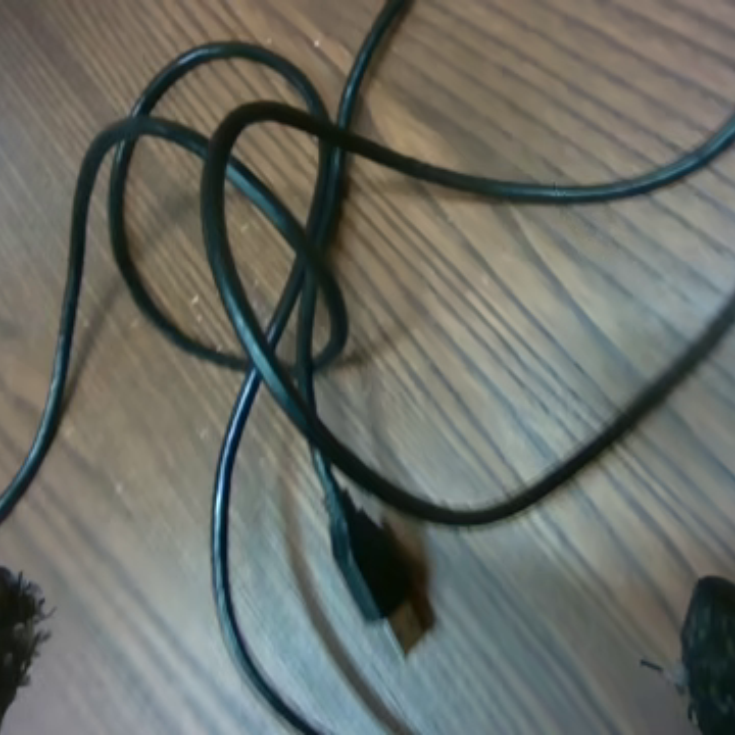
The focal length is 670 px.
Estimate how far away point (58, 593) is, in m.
0.244
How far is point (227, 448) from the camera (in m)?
0.210
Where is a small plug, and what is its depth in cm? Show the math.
Pixel: (374, 560)
Edges: (339, 497), (417, 641)
Apparent size = sqrt((417 - 339)^2 + (641 - 497)^2) = 164 px
True size ≈ 4.6 cm
Distance from the camera = focal length * true size / apparent size = 670 * 4.6 / 164 = 18.8 cm
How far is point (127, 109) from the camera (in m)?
0.252
